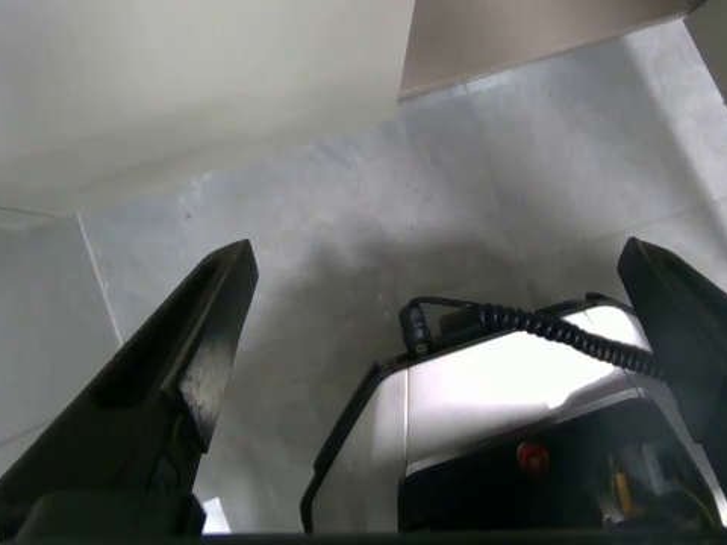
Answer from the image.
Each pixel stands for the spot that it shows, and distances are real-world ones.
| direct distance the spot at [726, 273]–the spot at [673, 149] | 203 mm |
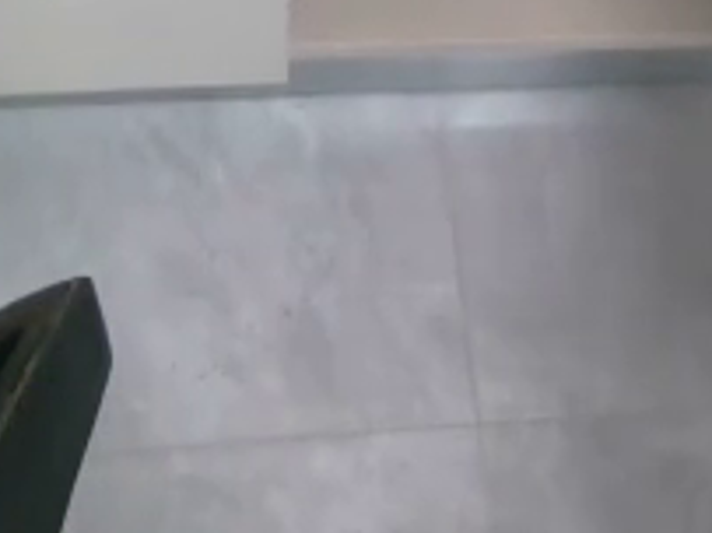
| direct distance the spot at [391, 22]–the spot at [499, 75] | 158 mm |
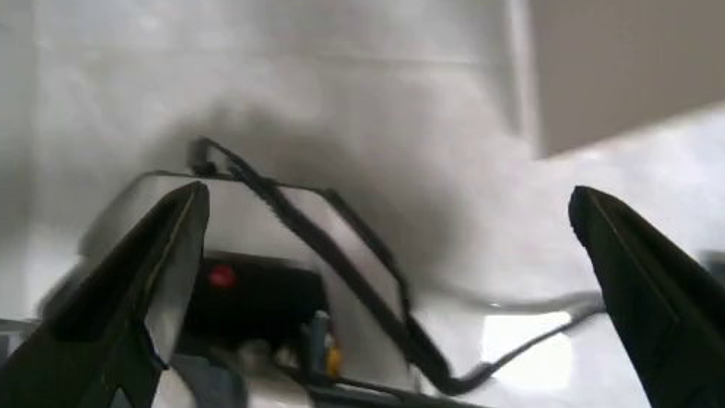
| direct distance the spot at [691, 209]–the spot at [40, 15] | 1186 mm |
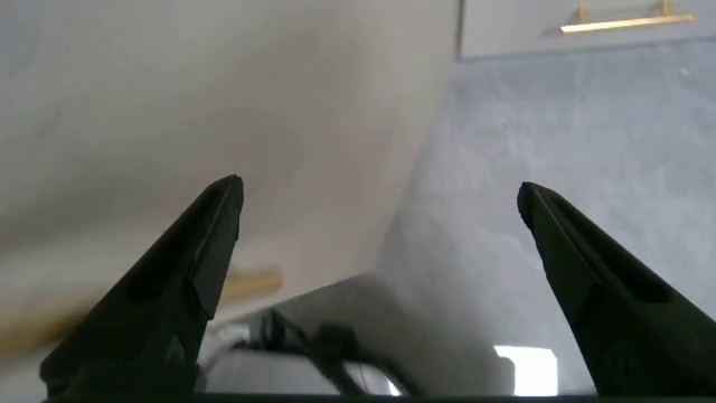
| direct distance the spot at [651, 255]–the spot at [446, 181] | 363 mm |
